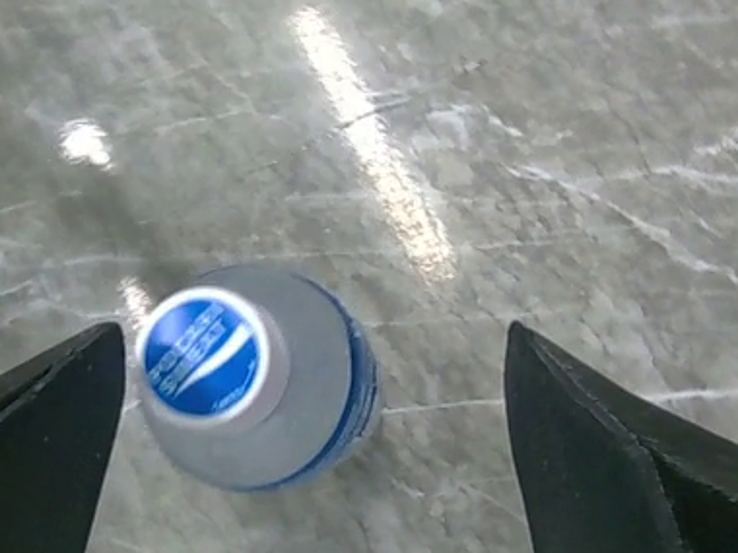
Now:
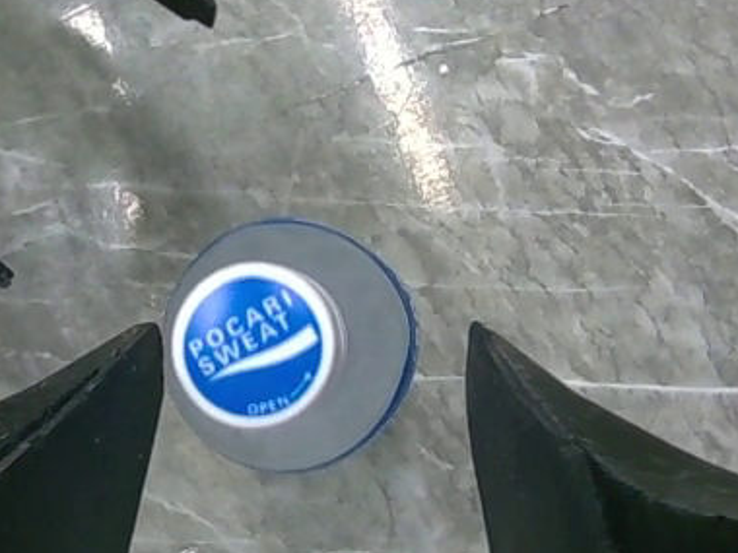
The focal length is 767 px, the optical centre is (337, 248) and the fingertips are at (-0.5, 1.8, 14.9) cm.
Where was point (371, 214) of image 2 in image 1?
[326, 263]
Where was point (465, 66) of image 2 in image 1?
[399, 123]
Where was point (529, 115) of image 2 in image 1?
[462, 160]
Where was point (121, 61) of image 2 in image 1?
[91, 148]
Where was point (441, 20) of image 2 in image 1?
[375, 84]
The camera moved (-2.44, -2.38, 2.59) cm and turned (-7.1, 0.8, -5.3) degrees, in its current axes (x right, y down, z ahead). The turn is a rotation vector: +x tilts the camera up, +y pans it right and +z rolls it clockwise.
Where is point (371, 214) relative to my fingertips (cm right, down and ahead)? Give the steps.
Match in image 1: (326, 263)
Lens distortion: small
With the camera's turn undone = (326, 263) rotated by (7.1, -0.8, 5.3) degrees = (318, 166)
Disparity in x = 318 − 371 = -53 px
Pixels from centre = 318 − 337 = -19 px
Depth = (focal length × move right − pixels from centre × move ahead) ÷ disparity = (767 × (-2.44) − (-19) × 2.59) ÷ (-53) = (-1871.48 − (-49.21)) ÷ (-53) = -1822.27 ÷ (-53) = 34.4 cm
Right of the camera = (x − centre x) × depth ÷ focal length = (371 − 337) × 34.4 ÷ 767 = 1.5 cm
Down from the camera = (y − centre y) × depth ÷ focal length = (214 − 248) × 34.4 ÷ 767 = -1.5 cm
From the fingertips = (right, down, depth) − fingertips = (1.5, -1.5, 34.4) − (-0.5, 1.8, 14.9) = (2.0, -3.3, 19.5) cm
Between the fingers? no
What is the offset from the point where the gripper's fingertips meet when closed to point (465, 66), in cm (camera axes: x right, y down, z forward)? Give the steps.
Match in image 1: (399, 123)
Lens distortion: small
With the camera's turn undone = (399, 123) rotated by (7.1, -0.8, 5.3) degrees = (406, 29)
Disparity in x = 406 − 465 = -59 px
Pixels from centre = 406 − 337 = 69 px
Depth = (focal length × move right − pixels from centre × move ahead) ÷ disparity = (767 × (-2.44) − 69 × 2.59) ÷ (-59) = (-1871.48 − 178.71) ÷ (-59) = -2050.19 ÷ (-59) = 34.7 cm
Right of the camera = (x − centre x) × depth ÷ focal length = (465 − 337) × 34.7 ÷ 767 = 5.8 cm
Down from the camera = (y − centre y) × depth ÷ focal length = (66 − 248) × 34.7 ÷ 767 = -8.2 cm
From the fingertips = (right, down, depth) − fingertips = (5.8, -8.2, 34.7) − (-0.5, 1.8, 14.9) = (6.3, -10.0, 19.8) cm
Between the fingers? no
